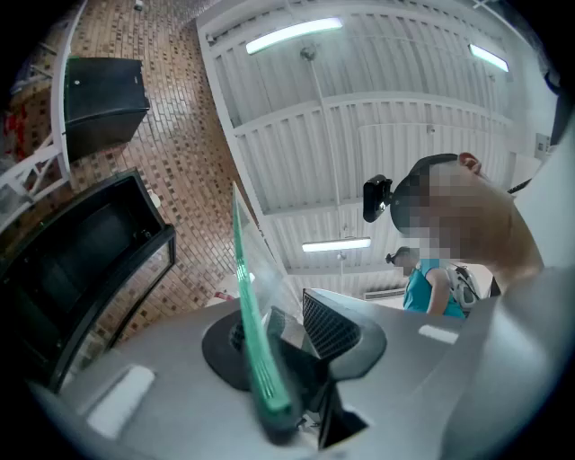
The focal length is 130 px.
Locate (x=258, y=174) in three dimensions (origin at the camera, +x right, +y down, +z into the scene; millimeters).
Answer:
(-529, -900, 2241)

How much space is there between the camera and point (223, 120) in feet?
4.827

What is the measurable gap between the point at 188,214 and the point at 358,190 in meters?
2.312

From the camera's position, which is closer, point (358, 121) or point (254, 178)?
point (358, 121)

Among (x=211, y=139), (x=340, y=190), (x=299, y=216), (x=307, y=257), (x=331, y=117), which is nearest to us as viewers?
(x=211, y=139)

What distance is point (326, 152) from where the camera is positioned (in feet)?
5.966

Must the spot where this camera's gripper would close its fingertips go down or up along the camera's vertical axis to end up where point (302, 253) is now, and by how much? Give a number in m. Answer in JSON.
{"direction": "down", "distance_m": 0.585}

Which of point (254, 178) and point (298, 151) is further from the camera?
point (254, 178)

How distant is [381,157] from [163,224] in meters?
2.535

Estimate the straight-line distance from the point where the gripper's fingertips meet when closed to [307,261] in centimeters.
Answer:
326.1

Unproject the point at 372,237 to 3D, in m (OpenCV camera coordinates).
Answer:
(1.674, 0.225, 2.462)

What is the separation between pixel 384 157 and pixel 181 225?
265.6 centimetres

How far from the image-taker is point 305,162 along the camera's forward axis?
1.973 metres

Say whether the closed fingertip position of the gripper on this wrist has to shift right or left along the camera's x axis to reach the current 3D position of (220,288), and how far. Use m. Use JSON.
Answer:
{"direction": "left", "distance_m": 0.596}

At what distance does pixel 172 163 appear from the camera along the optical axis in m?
0.896

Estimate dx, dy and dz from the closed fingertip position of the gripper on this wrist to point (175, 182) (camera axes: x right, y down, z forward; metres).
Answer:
(-0.976, -0.427, 0.824)

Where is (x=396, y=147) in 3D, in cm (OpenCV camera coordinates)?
(160.5, -117.3, 153.2)

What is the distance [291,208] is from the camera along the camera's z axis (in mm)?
2422

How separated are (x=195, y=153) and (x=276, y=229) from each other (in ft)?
6.624

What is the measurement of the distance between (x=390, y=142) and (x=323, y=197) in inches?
53.58

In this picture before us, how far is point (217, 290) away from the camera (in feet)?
3.390

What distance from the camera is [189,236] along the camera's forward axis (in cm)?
104.6

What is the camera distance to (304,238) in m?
2.838

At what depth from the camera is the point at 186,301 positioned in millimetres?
910

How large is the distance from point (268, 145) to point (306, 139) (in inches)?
23.98

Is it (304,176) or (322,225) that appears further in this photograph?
(322,225)

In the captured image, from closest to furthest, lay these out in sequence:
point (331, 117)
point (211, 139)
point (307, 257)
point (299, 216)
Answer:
point (211, 139) → point (331, 117) → point (299, 216) → point (307, 257)
